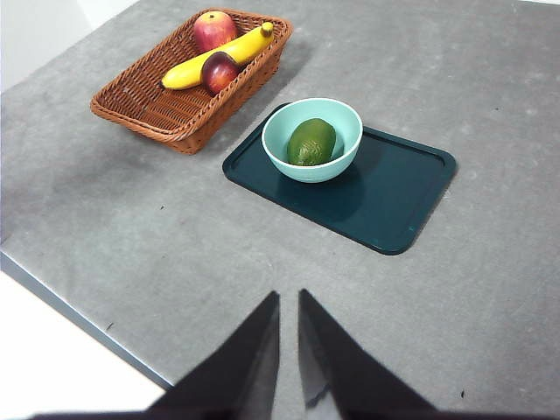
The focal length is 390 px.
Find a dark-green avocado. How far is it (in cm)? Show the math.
Pixel: (311, 143)
Endpoints: (288, 142), (335, 142)
Size in pixels = 335 - 288 = 47 px
Real size: about 5.8 cm
Depth = focal length * real size / size in pixels = 390 * 5.8 / 47 = 48.1 cm
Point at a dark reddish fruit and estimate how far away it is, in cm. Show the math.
Pixel: (220, 71)
Endpoints: (204, 85), (231, 58)
Size in pixels = sqrt((231 - 204)^2 + (85 - 58)^2) = 38 px
Real size: about 5.4 cm
Depth = focal length * real size / size in pixels = 390 * 5.4 / 38 = 55.4 cm
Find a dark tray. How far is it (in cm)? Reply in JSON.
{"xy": [394, 197], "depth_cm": 46.1}
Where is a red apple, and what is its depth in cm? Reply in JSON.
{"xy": [214, 29], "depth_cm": 62.6}
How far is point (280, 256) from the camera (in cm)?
43.8
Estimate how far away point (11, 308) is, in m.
0.45
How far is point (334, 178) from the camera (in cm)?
49.3
